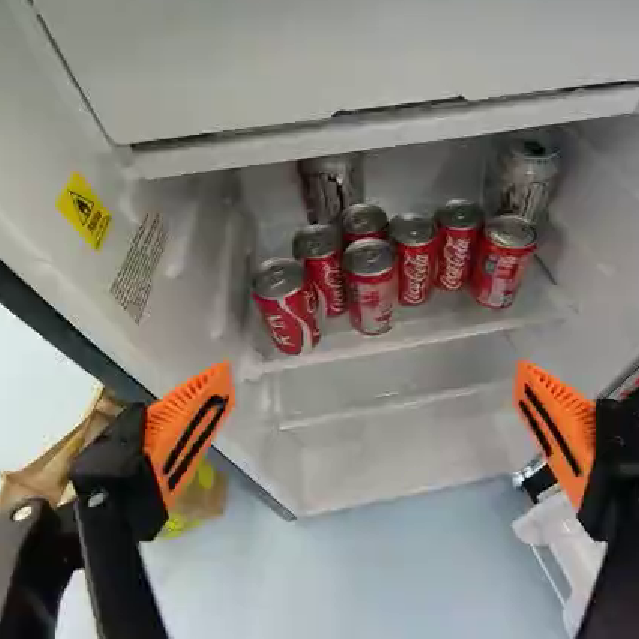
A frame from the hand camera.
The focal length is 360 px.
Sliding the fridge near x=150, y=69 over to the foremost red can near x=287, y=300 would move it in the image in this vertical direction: down.
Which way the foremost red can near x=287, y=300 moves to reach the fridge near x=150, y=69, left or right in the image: left.
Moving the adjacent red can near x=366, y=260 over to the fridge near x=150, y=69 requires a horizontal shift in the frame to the left.
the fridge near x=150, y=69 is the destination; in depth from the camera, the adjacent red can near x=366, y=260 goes closer
